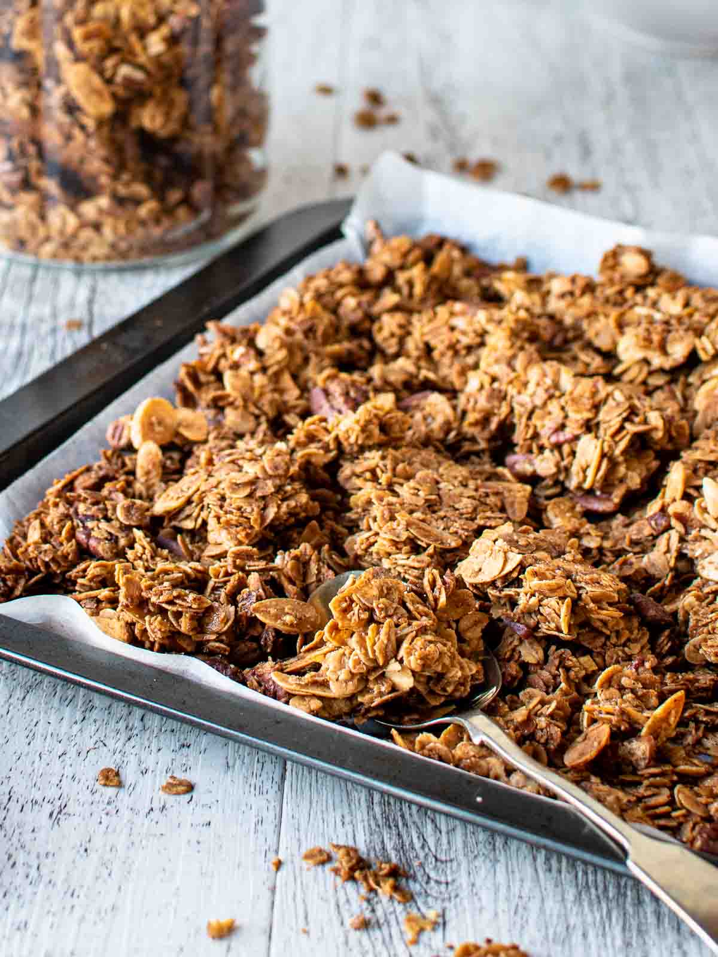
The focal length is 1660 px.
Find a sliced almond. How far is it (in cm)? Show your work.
Position in the image: (287, 615)
Edge pixels: (252, 607), (321, 622)
Size in pixels = √((321 - 252)² + (622 - 607)²) = 71 px
Physical size ≈ 1.9 cm
Distance = focal length × physical size / size in pixels = 1660 × 1.9 / 71 = 44.4 cm
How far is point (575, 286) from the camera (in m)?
0.579
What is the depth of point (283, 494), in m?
0.484
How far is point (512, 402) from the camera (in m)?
0.524
